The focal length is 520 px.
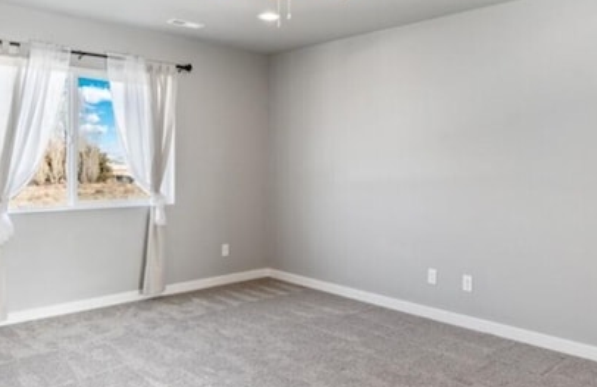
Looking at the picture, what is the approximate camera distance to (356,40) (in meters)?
5.16

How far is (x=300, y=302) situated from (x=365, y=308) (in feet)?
2.07

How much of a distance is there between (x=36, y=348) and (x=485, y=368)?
10.4 ft

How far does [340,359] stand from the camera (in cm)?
366

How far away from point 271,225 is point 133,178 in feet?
5.93

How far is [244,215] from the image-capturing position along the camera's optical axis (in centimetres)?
599

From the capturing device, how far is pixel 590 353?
3719mm

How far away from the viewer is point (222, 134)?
574 cm

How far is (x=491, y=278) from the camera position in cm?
425

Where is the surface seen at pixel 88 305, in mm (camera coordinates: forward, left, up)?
(4760, 1919, -1019)

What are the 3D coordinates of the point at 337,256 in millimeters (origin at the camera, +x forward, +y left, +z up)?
(5474, -408, -659)

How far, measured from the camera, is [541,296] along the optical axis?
3.97 m

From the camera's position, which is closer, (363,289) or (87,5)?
(87,5)

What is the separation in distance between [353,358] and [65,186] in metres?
2.95

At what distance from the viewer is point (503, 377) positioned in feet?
11.1

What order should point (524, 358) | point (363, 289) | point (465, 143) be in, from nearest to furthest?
point (524, 358) < point (465, 143) < point (363, 289)

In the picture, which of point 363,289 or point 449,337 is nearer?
point 449,337

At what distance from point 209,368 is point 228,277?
239 centimetres

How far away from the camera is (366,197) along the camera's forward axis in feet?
16.9

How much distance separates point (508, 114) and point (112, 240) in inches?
145

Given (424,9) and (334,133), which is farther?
(334,133)

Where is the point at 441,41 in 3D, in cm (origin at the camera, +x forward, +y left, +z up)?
(448, -125, 132)

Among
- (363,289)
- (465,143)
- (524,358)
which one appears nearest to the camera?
(524,358)
